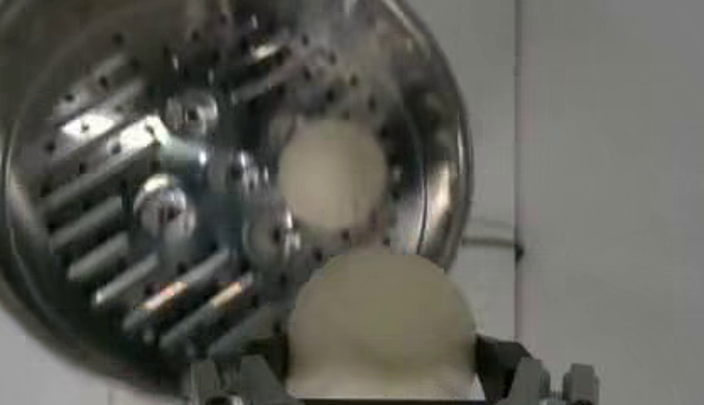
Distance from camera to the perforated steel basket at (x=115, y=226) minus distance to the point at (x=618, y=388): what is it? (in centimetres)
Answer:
-21.7cm
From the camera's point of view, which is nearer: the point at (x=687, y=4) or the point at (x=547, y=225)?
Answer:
the point at (x=547, y=225)
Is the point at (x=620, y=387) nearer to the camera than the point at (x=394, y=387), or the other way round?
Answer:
the point at (x=394, y=387)
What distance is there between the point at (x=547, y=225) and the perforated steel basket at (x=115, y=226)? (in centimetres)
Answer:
44.5cm
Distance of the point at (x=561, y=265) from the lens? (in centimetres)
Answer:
59.6cm
